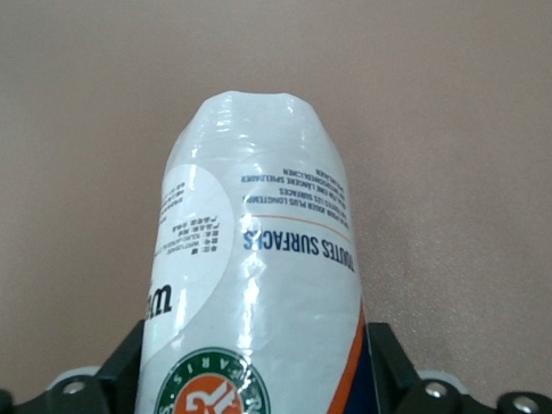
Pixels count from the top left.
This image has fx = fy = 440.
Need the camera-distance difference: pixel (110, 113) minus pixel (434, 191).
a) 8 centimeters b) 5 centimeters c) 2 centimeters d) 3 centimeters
a)
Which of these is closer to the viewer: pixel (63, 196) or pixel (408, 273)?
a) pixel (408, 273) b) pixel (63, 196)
a)
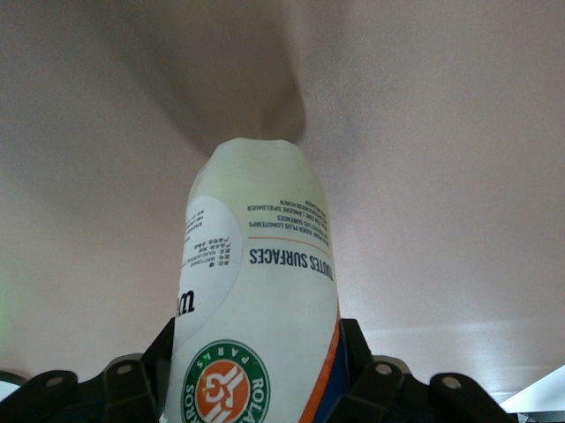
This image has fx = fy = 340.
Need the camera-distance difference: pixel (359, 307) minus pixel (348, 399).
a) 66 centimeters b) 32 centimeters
b)
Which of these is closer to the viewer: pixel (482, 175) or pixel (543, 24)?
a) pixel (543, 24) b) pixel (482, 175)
a)
